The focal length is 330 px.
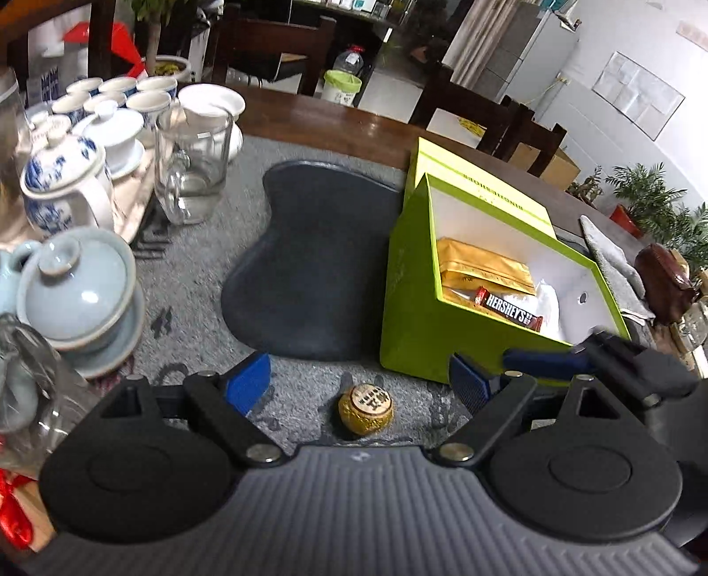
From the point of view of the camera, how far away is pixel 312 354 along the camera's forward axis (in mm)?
252

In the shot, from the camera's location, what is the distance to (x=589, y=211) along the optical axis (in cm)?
82.0

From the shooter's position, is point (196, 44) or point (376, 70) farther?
point (376, 70)

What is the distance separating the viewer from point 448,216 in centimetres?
35.6

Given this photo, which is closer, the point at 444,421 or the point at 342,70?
the point at 444,421

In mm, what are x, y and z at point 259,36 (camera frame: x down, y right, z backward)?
(-781, -326, -818)

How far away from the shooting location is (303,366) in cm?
24.2

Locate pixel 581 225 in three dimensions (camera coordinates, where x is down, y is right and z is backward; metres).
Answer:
(-0.134, 0.559, -0.691)

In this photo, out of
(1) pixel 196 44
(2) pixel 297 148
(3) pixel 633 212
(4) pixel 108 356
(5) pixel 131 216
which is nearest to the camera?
(4) pixel 108 356

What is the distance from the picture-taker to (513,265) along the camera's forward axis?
37.6 cm

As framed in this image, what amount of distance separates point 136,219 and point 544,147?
1592 mm

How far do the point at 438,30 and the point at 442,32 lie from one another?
0.054 meters

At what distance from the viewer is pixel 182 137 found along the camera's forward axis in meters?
0.208

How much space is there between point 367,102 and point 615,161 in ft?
7.460

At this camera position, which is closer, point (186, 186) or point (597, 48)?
point (186, 186)

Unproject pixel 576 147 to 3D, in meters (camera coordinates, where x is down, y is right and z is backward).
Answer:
(-1.288, 2.135, -2.554)

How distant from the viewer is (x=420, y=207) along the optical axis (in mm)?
296

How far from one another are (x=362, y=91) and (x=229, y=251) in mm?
2321

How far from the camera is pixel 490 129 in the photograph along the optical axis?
1122 millimetres

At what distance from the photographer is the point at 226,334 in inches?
9.23

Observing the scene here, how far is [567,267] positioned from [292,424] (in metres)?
0.386

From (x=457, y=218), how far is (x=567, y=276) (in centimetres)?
19.1

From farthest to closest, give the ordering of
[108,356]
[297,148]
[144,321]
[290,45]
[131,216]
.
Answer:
[290,45]
[297,148]
[131,216]
[144,321]
[108,356]
